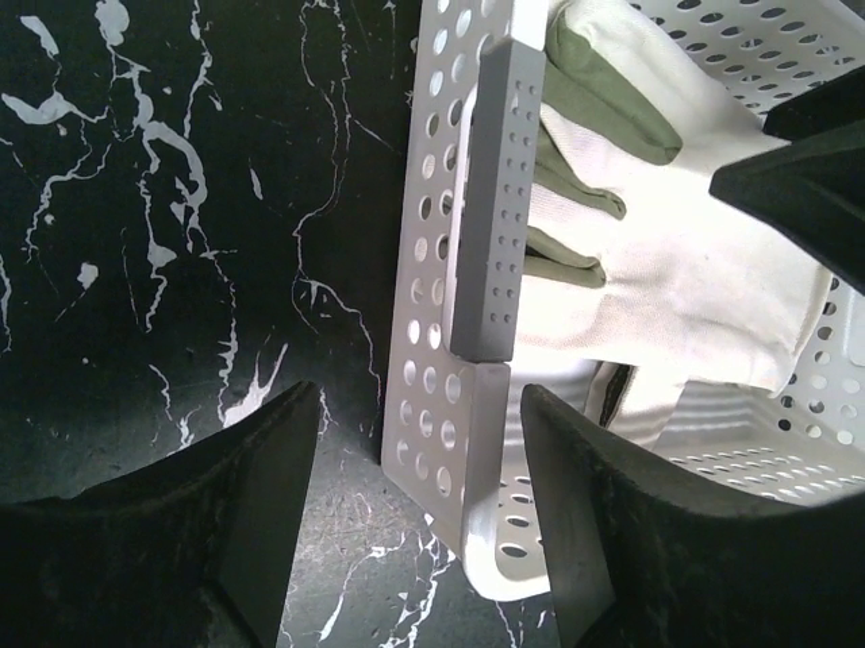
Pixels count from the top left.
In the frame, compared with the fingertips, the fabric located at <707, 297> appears higher.
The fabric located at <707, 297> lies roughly 194 mm from the fingertips.
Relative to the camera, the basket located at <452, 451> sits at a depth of 149 mm.
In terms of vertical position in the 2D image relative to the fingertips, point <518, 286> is further up.
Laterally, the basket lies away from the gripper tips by 9 mm to the right.
